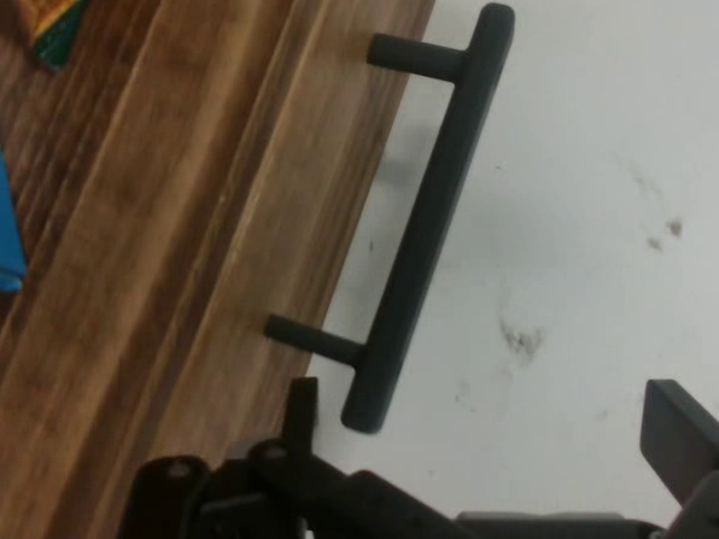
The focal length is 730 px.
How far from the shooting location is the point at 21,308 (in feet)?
0.781

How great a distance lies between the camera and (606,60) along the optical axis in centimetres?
36.6

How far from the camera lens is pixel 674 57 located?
35.9 centimetres

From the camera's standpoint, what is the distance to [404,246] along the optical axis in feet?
0.930

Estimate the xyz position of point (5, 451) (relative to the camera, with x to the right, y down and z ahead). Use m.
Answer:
(-0.110, 0.057, 0.228)

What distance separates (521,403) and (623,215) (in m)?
0.101

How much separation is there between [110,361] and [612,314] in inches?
8.77

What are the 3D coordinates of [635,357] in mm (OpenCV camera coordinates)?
(124, 40, 332)

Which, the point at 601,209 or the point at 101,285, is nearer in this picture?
the point at 101,285

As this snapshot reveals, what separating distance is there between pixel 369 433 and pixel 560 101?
0.639 feet

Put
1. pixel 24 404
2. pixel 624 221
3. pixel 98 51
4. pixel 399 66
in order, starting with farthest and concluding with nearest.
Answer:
pixel 624 221, pixel 399 66, pixel 98 51, pixel 24 404

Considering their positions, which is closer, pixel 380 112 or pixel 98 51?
pixel 98 51

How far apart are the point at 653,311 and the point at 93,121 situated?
0.249m

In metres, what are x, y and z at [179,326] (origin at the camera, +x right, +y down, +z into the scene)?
(-0.057, 0.018, 0.232)

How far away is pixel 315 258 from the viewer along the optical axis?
0.325 m

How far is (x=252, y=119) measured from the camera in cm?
23.9

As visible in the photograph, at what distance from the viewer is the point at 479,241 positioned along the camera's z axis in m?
0.358

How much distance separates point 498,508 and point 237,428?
0.411 ft

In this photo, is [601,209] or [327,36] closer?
[327,36]

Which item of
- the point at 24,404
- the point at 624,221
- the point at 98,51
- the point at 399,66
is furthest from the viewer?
the point at 624,221

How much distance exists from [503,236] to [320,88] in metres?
0.128

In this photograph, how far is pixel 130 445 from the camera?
0.225 meters

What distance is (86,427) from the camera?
225 mm
